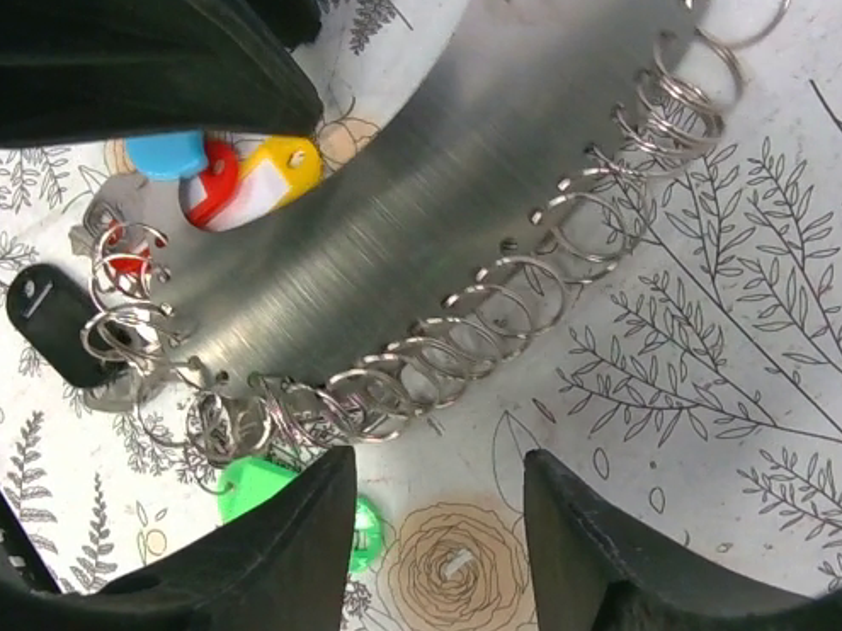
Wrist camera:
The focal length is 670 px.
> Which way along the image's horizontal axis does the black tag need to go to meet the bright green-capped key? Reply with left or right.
right
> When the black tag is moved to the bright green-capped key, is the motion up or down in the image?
down
